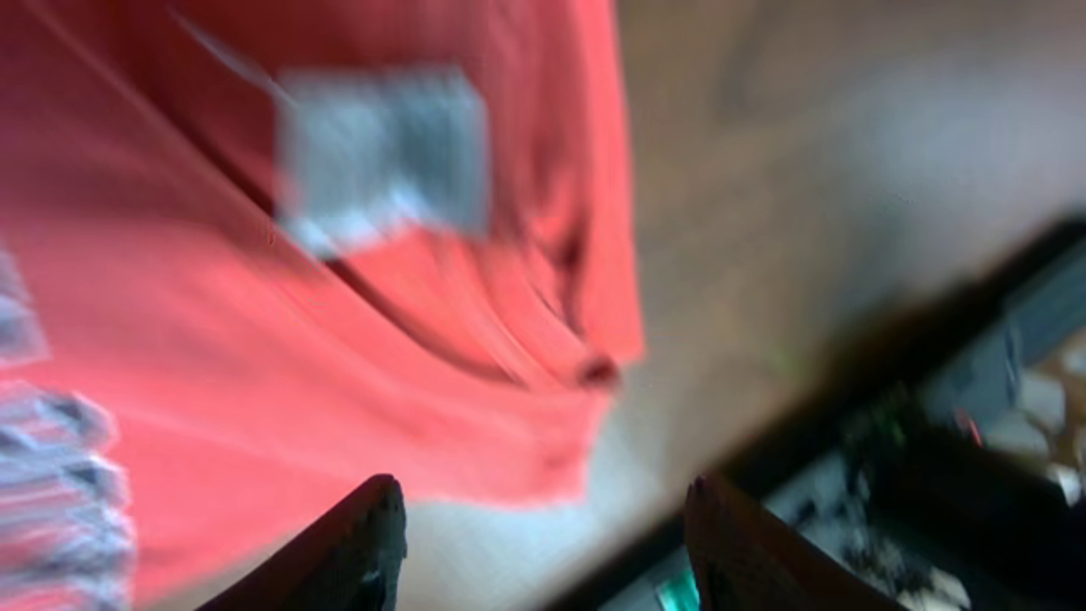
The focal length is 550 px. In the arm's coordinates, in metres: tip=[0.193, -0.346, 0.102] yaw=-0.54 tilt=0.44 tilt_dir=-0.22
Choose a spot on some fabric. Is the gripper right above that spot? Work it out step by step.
Fabric: pixel (292, 374)
Where the gripper would land: (416, 309)
Offset right in the image ≈ -0.042 m
Offset up in the image ≈ -0.018 m
Image right, in the arm's axes = (cos(yaw), sin(yaw)) = (cos(-0.54), sin(-0.54)) = (0.858, -0.514)
Image up, in the arm's axes = (-sin(yaw), cos(yaw)) = (0.514, 0.858)
Move = offset right × image right + offset up × image up = -0.042 × (0.858, -0.514) + (-0.018) × (0.514, 0.858) = (-0.045, 0.006) m
Target = tip + move = (0.193, -0.346) + (-0.045, 0.006) = (0.148, -0.340) m
Distance to move = √((-0.045)² + 0.006²) = 0.045 m
Lined up (within 0.02 m)? 0.045 ≥ 0.02, so no
